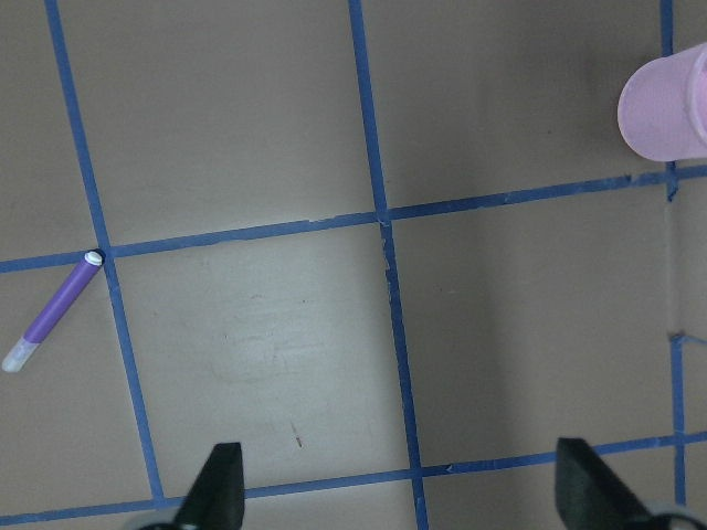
In terms of distance to the camera, which is greater: the cup at (668, 106) or the purple pen at (55, 314)?
purple pen
distance from the purple pen at (55, 314) to the cup at (668, 106) (centimetres)? No need to be exact. Digits only.
50
How far back from the lens is pixel (401, 498) (centimetres)? No need to be exact. Digits only.
48
how far away is pixel (41, 288) from pixel (178, 128)
Give it in centimetres. No need to be exact. Digits only.
19
Can you tell me which is farther away, pixel (41, 288) or pixel (658, 129)?
pixel (41, 288)
Camera-to-pixel (103, 497) range (centimetres)? No need to be exact. Digits only.
48
How far is pixel (658, 129) to pixel (2, 192) (centimetres)? No need to be exact. Digits only.
52
Let me know the depth of pixel (104, 119). Give it in centimetres. No need to be exact. Digits only.
42
